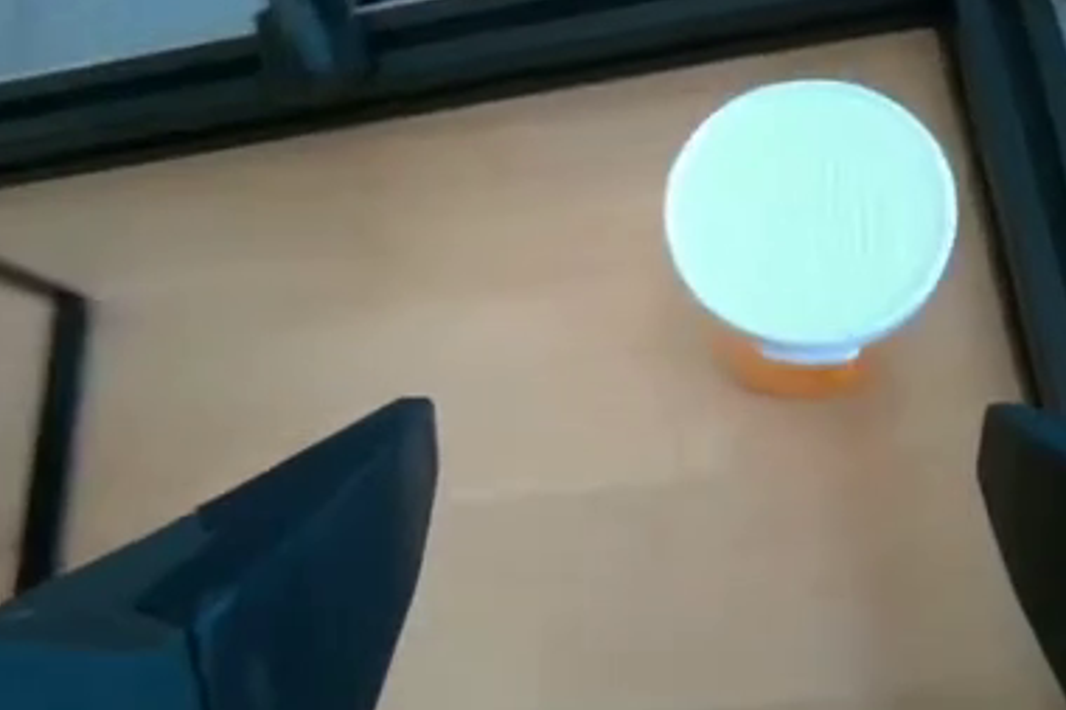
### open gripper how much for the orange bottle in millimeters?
About 45 mm across.

